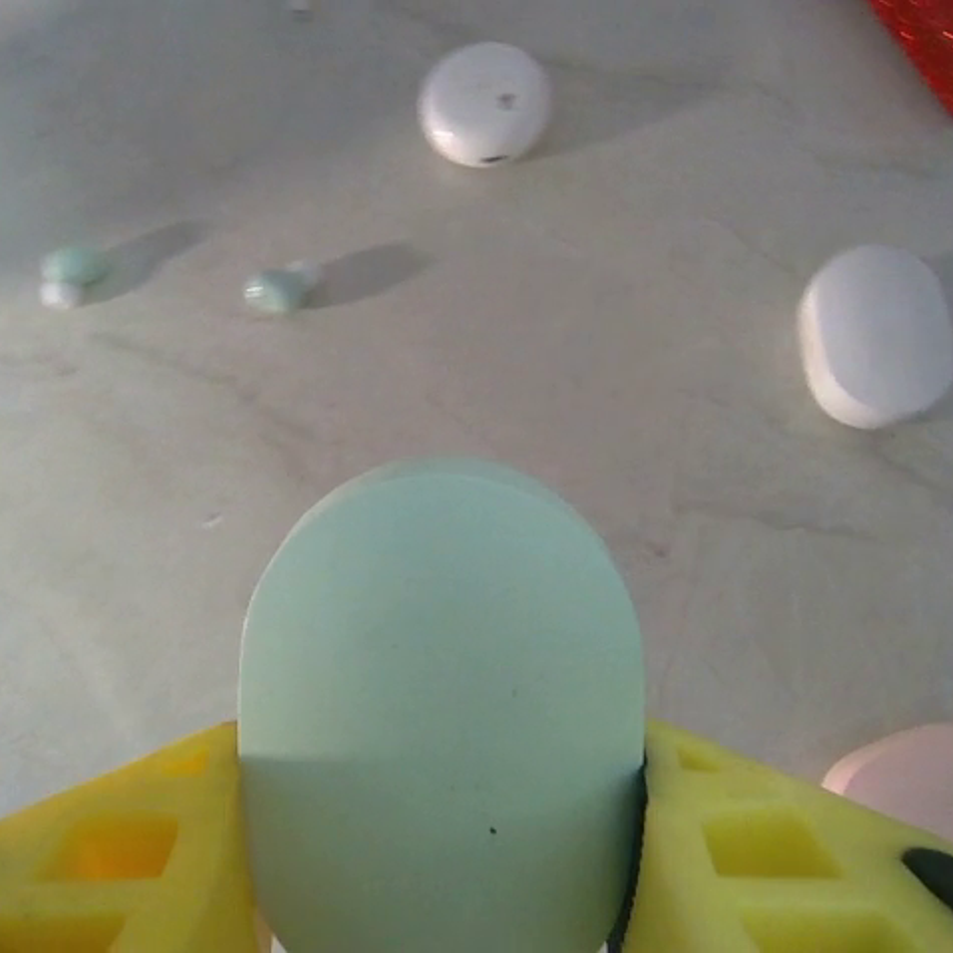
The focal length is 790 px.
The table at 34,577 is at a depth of 29.0 cm.
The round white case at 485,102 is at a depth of 29.2 cm.
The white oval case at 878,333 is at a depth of 24.8 cm.
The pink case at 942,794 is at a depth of 22.2 cm.
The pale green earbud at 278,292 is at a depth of 29.5 cm.
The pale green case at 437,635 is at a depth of 7.5 cm.
